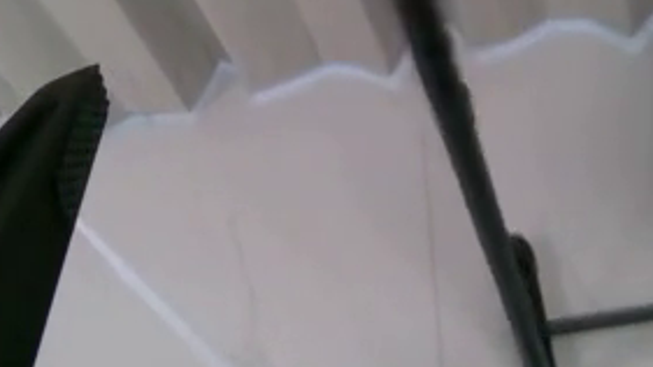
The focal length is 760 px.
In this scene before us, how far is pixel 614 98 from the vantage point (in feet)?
3.505

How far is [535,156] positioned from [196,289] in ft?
1.716

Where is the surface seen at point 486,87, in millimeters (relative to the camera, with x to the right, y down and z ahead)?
(242, -147, 1140)

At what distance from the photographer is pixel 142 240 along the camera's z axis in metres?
1.195

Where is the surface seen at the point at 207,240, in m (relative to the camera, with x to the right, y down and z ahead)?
(-0.181, 0.085, 1.156)

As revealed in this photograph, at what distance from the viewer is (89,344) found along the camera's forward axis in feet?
3.678

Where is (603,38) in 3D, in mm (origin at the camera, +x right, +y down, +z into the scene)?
(410, -216, 1103)

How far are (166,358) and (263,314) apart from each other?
5.91 inches

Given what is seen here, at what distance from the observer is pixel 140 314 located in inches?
44.15

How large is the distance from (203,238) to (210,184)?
9.4 cm

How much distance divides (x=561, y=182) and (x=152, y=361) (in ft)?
2.023

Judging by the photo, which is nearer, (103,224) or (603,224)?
(603,224)

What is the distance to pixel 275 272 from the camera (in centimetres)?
109.0

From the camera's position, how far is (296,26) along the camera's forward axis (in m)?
1.112

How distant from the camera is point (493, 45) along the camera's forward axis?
1.121m

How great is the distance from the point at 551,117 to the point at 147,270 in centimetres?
64.4

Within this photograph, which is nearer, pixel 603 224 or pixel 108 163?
pixel 603 224

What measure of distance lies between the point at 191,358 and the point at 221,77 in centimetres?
45.6

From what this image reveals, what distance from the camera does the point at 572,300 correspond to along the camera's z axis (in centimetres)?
94.5

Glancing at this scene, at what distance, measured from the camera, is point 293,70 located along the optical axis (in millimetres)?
1173
